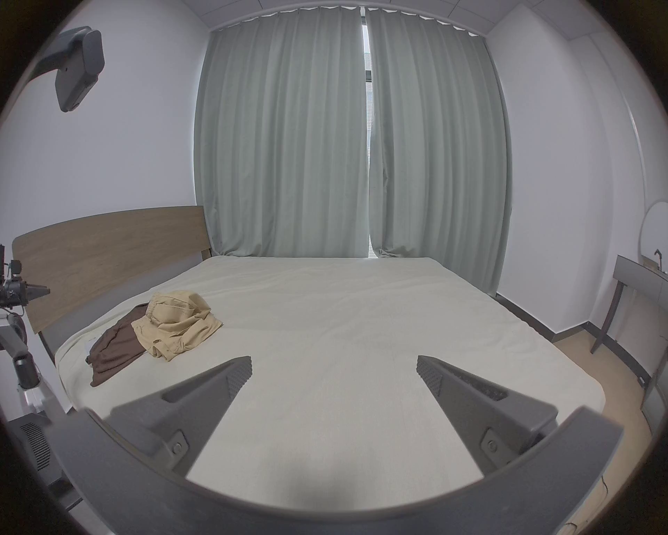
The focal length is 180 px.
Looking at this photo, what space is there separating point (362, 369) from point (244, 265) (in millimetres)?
1138

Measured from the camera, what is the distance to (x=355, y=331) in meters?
0.559

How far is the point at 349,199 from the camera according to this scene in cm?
134.3

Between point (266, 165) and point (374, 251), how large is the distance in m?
1.122

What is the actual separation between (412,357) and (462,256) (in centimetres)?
138.7

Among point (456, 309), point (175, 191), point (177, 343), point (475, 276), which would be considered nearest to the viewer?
point (177, 343)

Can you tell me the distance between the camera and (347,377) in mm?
385

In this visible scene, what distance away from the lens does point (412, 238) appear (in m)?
1.400

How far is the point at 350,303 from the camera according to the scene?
737 millimetres

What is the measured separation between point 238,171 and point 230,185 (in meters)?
0.147

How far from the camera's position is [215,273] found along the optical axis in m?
1.066

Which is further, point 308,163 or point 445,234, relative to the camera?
point 445,234

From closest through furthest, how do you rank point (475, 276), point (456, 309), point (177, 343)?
point (177, 343)
point (456, 309)
point (475, 276)

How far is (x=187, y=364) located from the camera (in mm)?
379

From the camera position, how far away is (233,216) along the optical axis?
1.411m

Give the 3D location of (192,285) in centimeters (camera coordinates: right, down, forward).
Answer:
(-80.5, 10.0, 86.7)

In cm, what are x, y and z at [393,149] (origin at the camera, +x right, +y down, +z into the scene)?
(44.6, -88.6, 116.7)

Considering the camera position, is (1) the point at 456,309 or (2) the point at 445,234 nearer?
(1) the point at 456,309

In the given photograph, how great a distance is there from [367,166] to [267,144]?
31.69 inches

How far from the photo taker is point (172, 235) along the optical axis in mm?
1030

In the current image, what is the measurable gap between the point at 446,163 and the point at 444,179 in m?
0.141

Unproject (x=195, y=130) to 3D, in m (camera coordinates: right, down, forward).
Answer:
(-1.224, -1.210, 1.100)

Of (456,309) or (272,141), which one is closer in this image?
(456,309)
